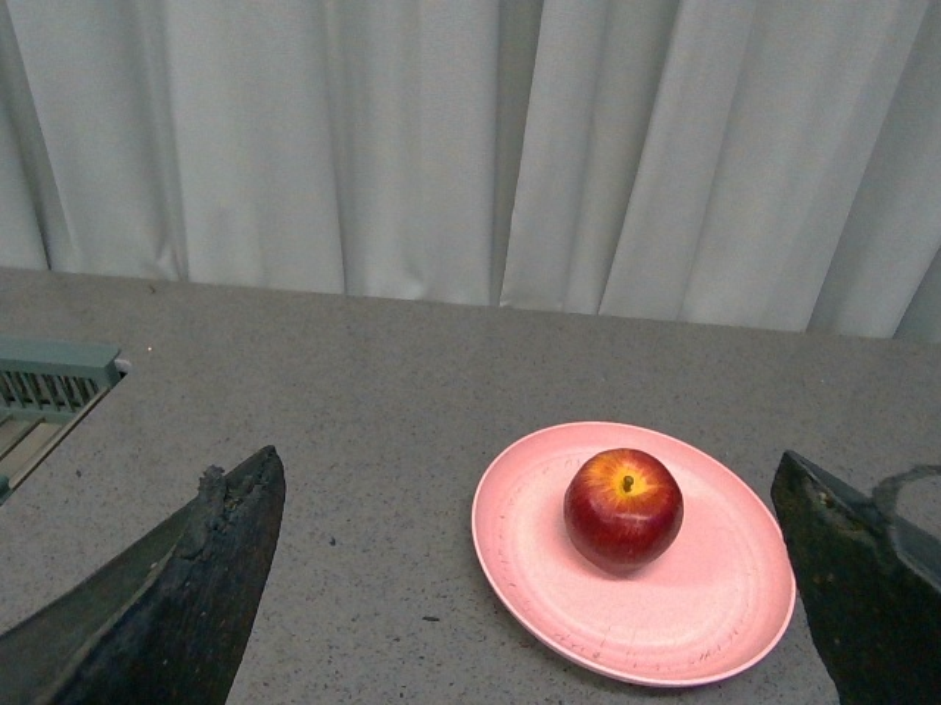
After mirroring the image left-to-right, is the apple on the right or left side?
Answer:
left
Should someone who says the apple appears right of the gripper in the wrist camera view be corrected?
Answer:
no
